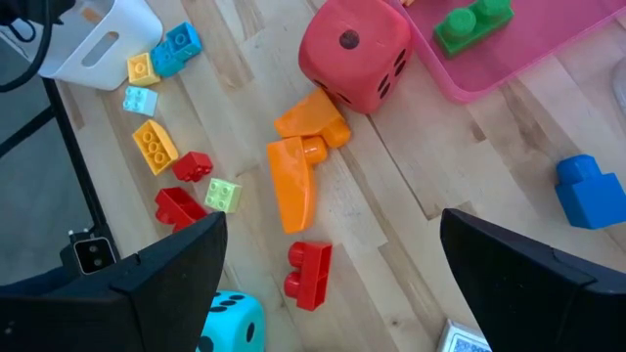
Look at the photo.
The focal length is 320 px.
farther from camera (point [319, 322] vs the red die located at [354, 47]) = point [319, 322]
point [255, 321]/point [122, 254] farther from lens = point [122, 254]
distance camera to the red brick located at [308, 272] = 0.312 metres
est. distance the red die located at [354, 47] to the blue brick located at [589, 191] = 0.223 metres
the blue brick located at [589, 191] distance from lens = 0.253 metres
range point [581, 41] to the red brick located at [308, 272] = 0.332 metres
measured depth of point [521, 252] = 0.076 metres
